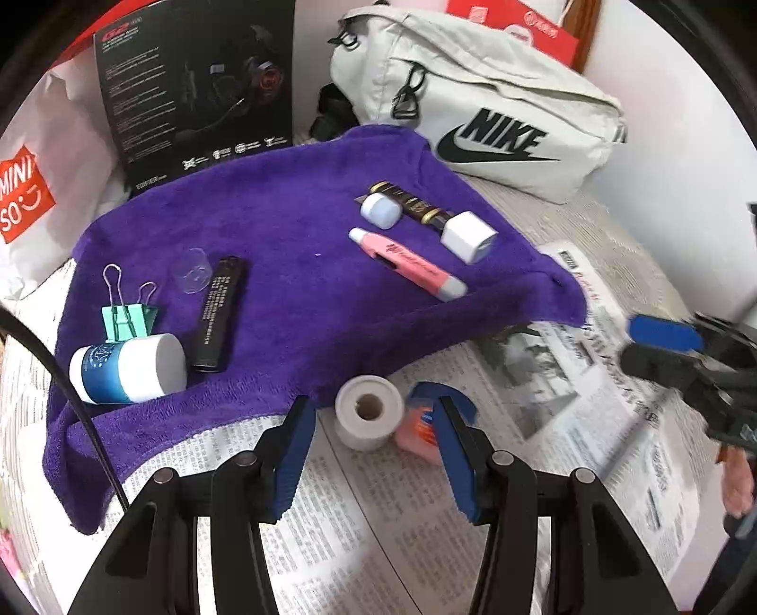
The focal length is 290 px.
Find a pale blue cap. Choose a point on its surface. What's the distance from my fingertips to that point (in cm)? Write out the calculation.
Where the fingertips would meet: at (373, 404), depth ≈ 13.1 cm
Pale blue cap: at (380, 210), depth ≈ 20.2 cm
Ahead = object depth − fingertip depth = 20.2 − 13.1 = 7.1 cm
Right of the fingertips ≈ 0.5 cm
Down from the fingertips ≈ -12.1 cm
Distance = √(ahead² + right² + down²) = √(7.1² + 0.5² + (-12.1)²) = 14.0 cm
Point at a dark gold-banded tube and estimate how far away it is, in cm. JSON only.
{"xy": [411, 204], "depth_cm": 22.2}
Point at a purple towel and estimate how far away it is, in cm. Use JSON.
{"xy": [293, 246], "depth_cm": 19.7}
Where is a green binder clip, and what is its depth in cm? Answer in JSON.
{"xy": [127, 319], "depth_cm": 13.6}
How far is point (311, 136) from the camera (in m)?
0.321
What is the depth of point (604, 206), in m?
0.348
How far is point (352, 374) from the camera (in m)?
0.130
